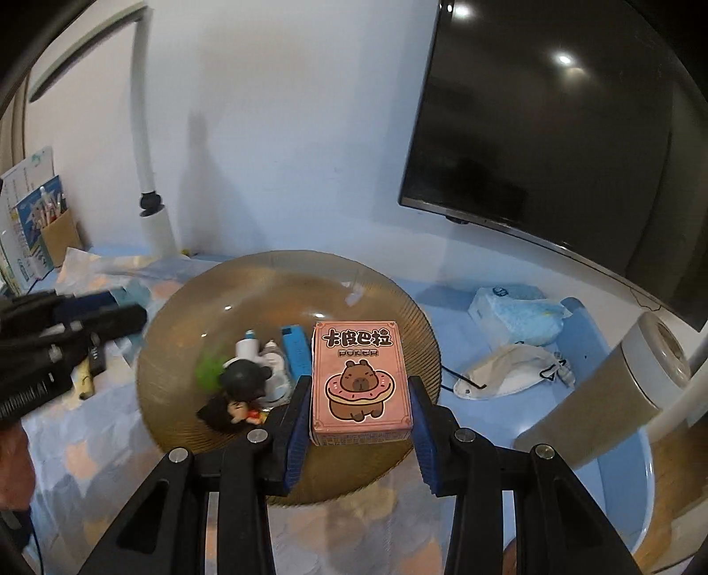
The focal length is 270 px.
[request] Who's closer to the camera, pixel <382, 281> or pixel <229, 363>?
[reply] Pixel <229, 363>.
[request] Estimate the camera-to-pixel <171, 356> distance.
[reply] 21.8 cm.
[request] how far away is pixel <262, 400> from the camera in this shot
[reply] 22.5 cm.
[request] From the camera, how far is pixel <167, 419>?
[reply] 16.8 cm.
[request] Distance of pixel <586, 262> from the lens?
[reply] 25.8 cm.
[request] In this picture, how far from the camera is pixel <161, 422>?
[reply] 15.9 cm.
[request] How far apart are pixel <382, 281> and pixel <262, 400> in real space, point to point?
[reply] 17.8 cm.
